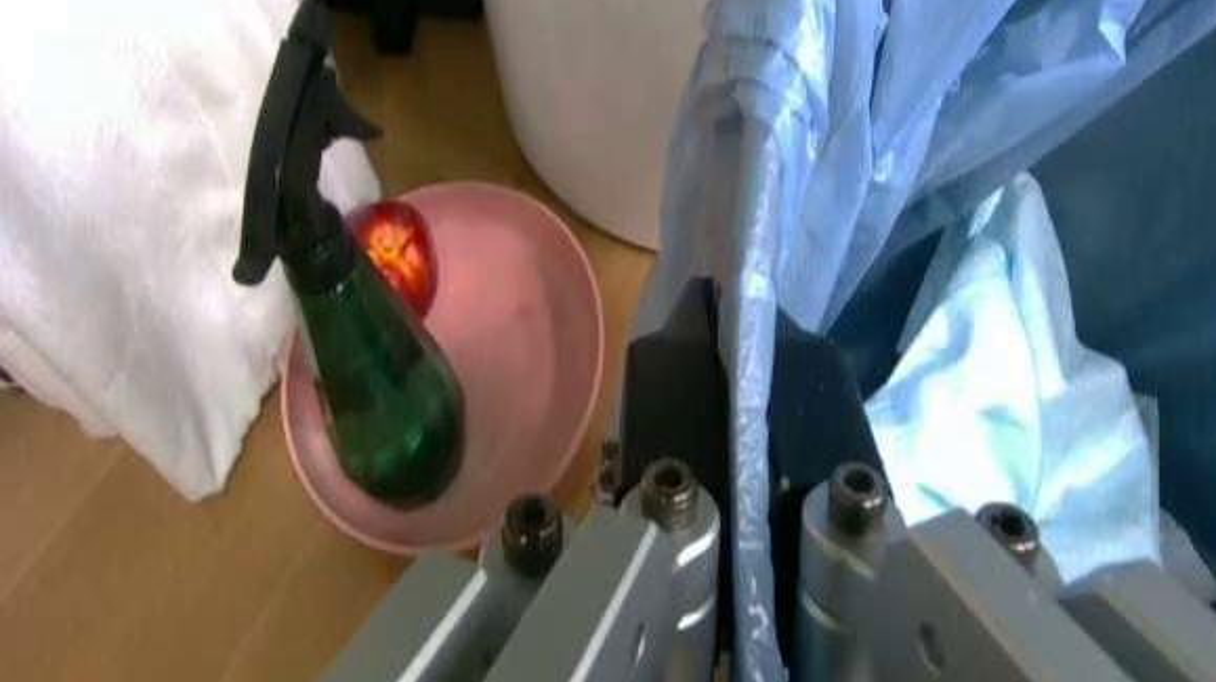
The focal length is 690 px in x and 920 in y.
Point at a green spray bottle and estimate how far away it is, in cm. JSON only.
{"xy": [389, 389], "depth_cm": 39.8}
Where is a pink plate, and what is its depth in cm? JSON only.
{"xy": [515, 315], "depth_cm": 52.6}
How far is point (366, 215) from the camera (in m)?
0.46
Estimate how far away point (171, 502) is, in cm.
46.9
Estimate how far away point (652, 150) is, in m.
0.49
